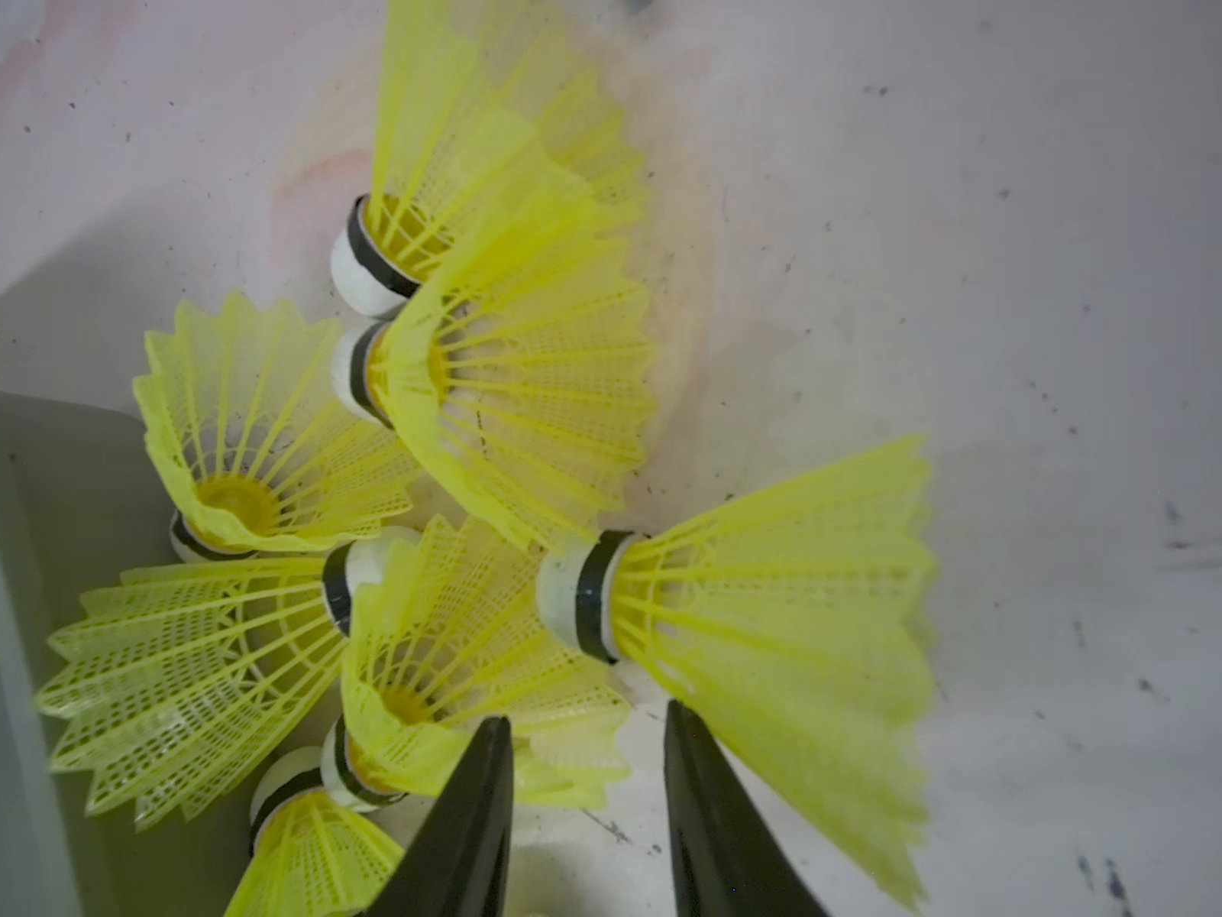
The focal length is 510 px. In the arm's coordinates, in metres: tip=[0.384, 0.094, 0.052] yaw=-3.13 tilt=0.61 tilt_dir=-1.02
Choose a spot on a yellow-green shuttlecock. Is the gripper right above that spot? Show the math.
Yellow-green shuttlecock: at (322, 864)
Where the gripper would land: (631, 675)
Offset right in the picture ≈ -0.071 m
Offset up in the picture ≈ -0.043 m
Picture right, in the arm's axes = (cos(yaw), sin(yaw)) = (cos(-3.13), sin(-3.13)) = (-1.000, -0.012)
Picture up, in the arm's axes = (-sin(yaw), cos(yaw)) = (0.012, -1.000)
Move = offset right × picture right + offset up × picture up = -0.071 × (-1.000, -0.012) + (-0.043) × (0.012, -1.000) = (0.070, 0.044) m
Target = tip + move = (0.384, 0.094) + (0.070, 0.044) = (0.454, 0.138) m
Length of the move = √(0.070² + 0.044²) = 0.083 m
Lined up (within 0.02 m)? 0.083 ≥ 0.02, so no
